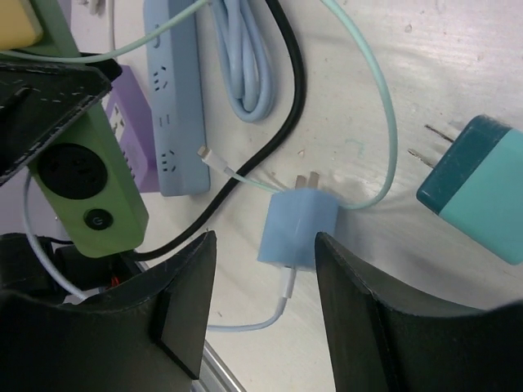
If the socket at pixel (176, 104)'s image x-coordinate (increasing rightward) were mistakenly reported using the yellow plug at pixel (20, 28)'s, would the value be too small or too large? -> Too small
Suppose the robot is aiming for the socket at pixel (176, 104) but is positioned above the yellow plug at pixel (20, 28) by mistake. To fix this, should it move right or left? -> Right
